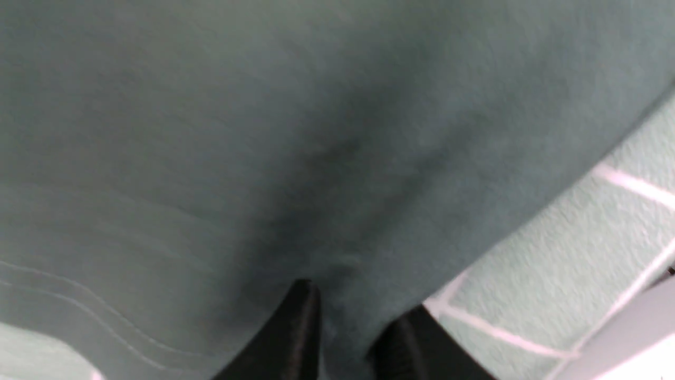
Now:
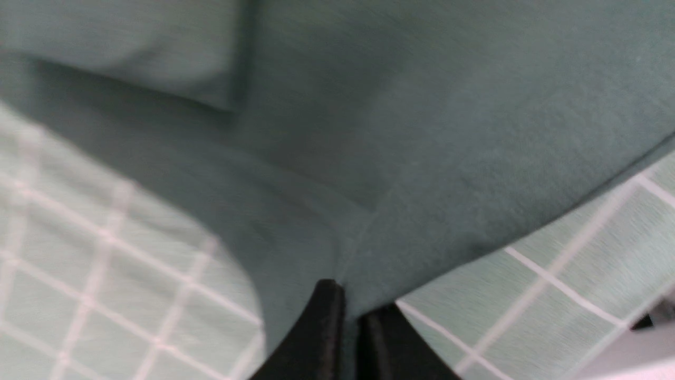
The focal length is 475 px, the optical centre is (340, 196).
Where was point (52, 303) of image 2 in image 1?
out of view
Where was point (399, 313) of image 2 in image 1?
on the gripper
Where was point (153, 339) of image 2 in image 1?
out of view
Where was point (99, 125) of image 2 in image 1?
out of view
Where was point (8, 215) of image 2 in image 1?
out of view
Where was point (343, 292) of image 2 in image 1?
on the gripper
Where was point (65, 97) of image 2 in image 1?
out of view
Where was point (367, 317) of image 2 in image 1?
on the gripper
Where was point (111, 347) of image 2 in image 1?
out of view
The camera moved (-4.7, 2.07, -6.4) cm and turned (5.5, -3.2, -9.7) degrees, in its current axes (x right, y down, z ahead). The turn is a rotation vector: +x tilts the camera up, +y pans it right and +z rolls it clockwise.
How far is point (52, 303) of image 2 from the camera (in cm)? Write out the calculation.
Same point in image 1: out of view, so can't triangulate
Depth ~ 22.6 cm
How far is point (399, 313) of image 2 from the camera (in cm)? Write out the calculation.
Same point in image 1: it moves with the camera, so can't triangulate
Depth ~ 9.7 cm
